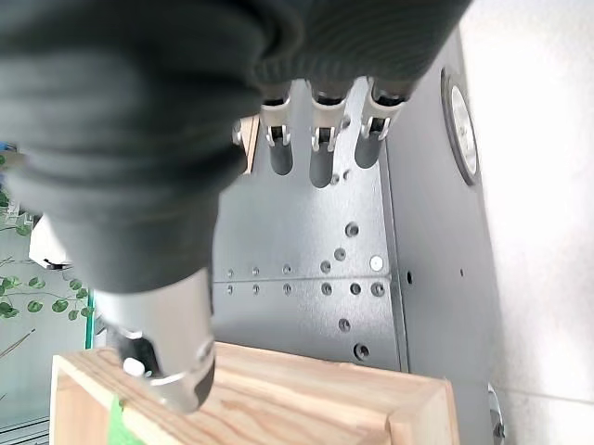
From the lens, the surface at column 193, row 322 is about 7.0 cm away.
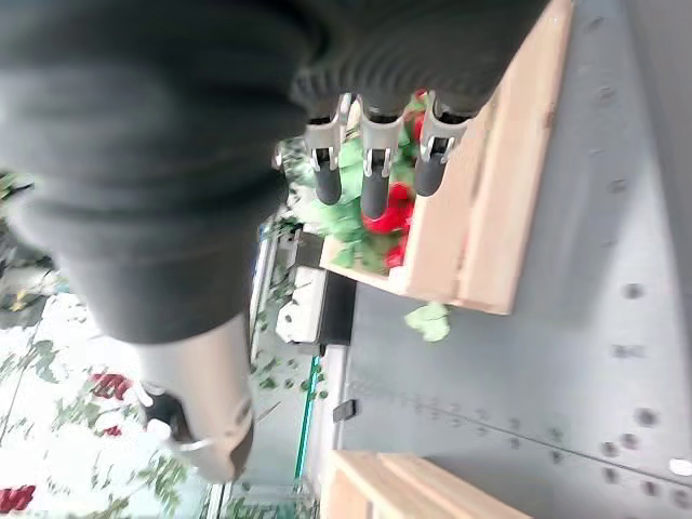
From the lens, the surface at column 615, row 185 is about 26.2 cm away.
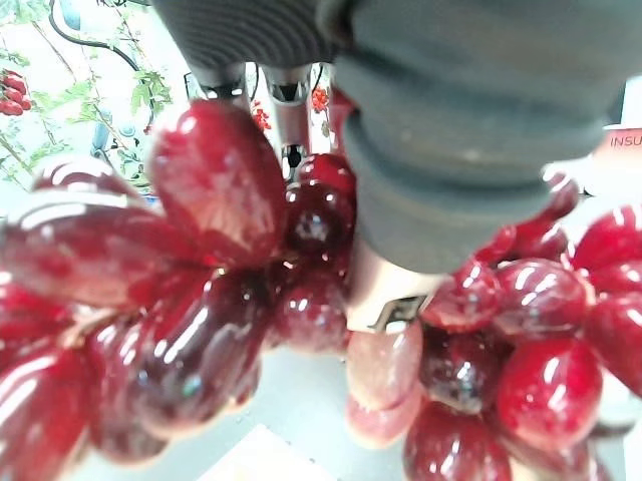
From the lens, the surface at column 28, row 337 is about 7.5 cm away.
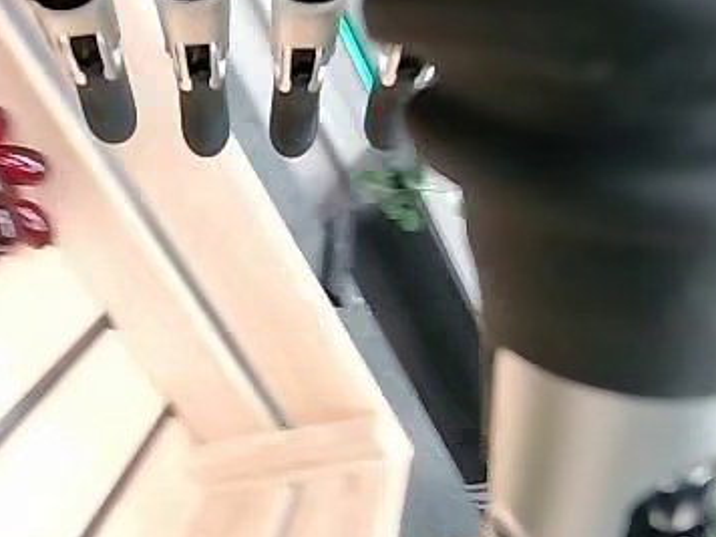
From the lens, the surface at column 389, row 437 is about 32.5 cm away.
